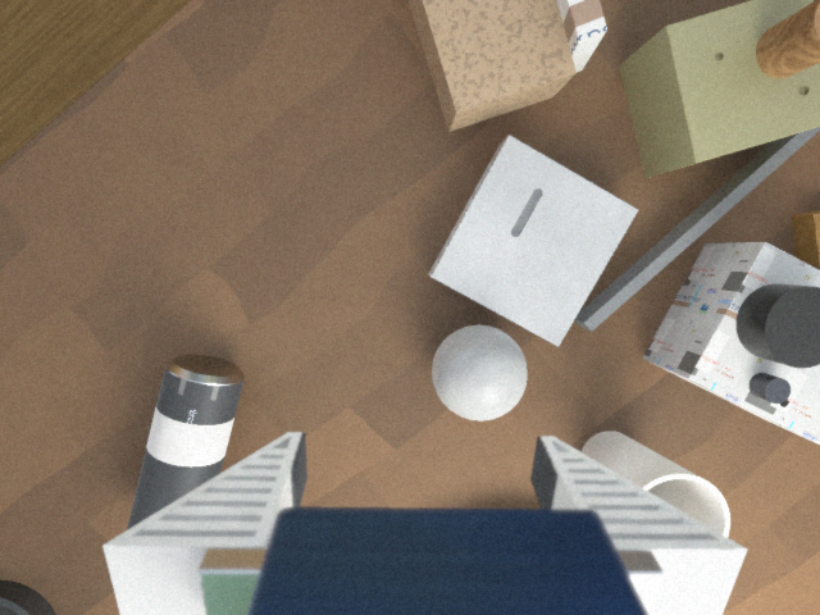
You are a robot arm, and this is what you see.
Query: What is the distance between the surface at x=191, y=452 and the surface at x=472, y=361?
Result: 8 inches
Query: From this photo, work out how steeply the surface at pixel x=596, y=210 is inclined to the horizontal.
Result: 0°
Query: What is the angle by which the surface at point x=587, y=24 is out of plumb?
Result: 80°
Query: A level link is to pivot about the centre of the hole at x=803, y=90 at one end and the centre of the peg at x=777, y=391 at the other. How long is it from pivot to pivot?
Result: 7 inches
